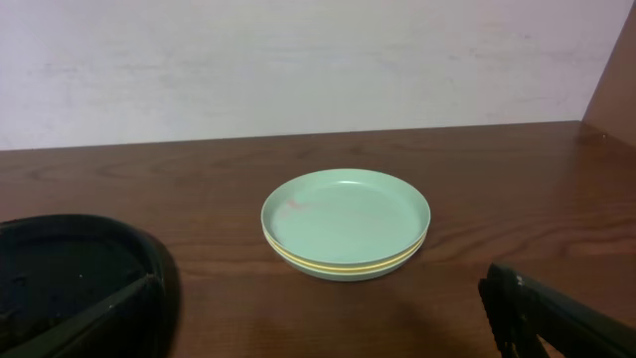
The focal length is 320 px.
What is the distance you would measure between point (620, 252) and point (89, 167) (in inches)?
28.49

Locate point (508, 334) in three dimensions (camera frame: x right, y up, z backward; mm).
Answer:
(47, -38, -78)

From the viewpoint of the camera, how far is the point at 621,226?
14.36 inches

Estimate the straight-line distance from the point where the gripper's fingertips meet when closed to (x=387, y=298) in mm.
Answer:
221

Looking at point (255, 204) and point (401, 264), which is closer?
point (401, 264)

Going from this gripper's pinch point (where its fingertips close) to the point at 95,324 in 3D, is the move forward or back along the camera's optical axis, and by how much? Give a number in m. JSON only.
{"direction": "back", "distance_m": 0.024}

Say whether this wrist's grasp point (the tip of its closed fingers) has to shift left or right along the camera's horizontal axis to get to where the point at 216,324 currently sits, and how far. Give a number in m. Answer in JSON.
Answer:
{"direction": "left", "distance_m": 0.085}

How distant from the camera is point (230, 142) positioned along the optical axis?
0.598 m

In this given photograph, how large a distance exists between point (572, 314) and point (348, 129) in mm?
568

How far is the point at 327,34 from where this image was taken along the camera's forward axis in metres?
0.526

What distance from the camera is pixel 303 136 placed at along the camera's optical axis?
61.1 centimetres

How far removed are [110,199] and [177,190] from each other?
91 mm

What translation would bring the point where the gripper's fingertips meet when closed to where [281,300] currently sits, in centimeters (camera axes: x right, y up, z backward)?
(-3.0, -7.8, -20.0)

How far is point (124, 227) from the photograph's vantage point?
36.2cm

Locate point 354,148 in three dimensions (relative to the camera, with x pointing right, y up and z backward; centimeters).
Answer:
(6.8, 5.0, -56.2)

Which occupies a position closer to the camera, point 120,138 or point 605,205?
point 605,205

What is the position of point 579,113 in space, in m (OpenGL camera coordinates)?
(0.521, 0.126, -0.629)

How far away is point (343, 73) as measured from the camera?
0.561 meters

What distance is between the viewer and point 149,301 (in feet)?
0.298

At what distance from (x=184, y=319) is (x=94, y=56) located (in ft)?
1.545

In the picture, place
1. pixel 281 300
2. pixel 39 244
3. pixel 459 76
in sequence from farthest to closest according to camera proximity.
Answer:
1. pixel 459 76
2. pixel 39 244
3. pixel 281 300

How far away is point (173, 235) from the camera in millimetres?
378

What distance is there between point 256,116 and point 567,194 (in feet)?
1.614

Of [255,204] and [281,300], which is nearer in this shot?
[281,300]

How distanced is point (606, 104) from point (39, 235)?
0.899 meters

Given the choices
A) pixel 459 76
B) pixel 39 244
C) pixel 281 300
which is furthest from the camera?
pixel 459 76

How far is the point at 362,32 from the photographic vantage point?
0.527 metres
